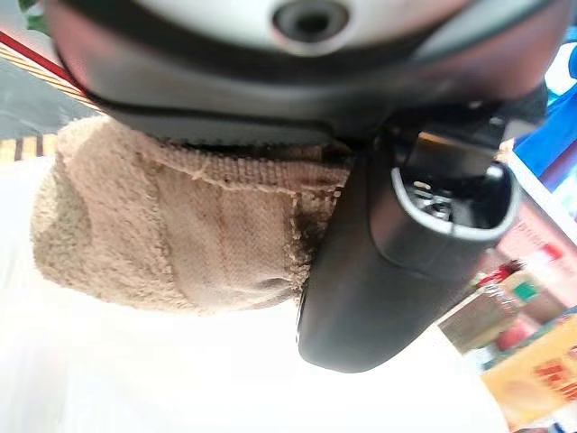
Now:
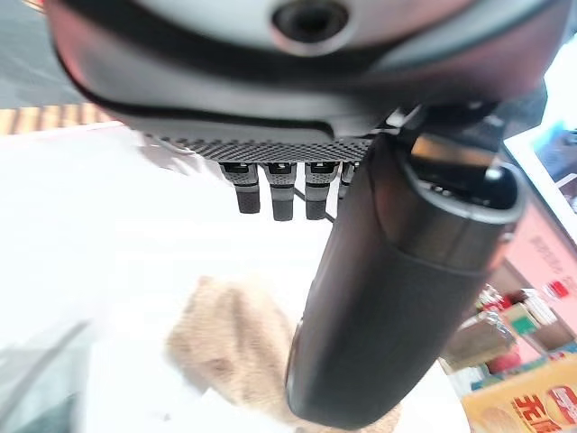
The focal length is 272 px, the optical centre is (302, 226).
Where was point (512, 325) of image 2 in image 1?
[514, 293]
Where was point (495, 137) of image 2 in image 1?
on the gripper
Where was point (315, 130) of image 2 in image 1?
on the gripper
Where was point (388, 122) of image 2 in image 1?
on the gripper
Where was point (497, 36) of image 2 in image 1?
on the gripper
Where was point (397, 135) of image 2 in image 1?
on the gripper
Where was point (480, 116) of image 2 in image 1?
on the gripper
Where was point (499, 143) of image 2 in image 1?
on the gripper
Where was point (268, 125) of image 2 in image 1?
on the gripper
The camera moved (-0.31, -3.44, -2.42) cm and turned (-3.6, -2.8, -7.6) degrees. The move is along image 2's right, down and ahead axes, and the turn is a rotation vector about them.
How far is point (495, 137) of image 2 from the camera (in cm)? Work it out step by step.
Match in image 1: it moves with the camera, so can't triangulate
Depth ≈ 6.1 cm
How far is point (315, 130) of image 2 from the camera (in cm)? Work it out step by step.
Match in image 1: it moves with the camera, so can't triangulate
Depth ≈ 6.7 cm
